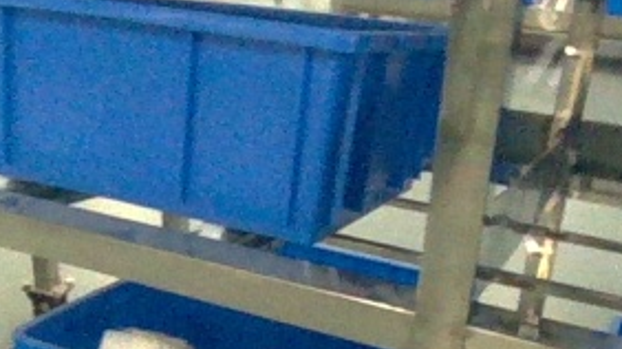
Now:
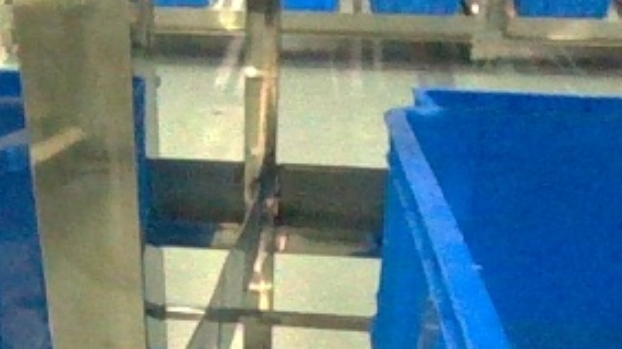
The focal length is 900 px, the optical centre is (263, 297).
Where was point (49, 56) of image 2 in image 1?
out of view
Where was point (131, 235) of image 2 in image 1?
[505, 51]
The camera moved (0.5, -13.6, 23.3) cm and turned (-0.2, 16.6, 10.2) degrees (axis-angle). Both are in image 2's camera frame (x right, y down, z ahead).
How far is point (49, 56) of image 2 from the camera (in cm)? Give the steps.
Same point in image 1: out of view, so can't triangulate
Depth by eye ≈ 28.8 cm
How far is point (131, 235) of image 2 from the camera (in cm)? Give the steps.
Same point in image 1: (505, 51)
Lens distortion: small
With the camera's turn undone = (505, 51) rotated by (0.2, -16.6, -10.2) degrees = (194, 39)
Disparity in y = 39 - 235 = -196 px
Pixels from centre = 39 - 297 = -258 px
Depth = (focal length × move down - pixels from centre × move ahead) / disparity = (900 × (-13.6) - (-258) × 23.3) / (-196) = (-12240 - (-6011.4)) / (-196) = -6228.6 / (-196) = 31.8 cm
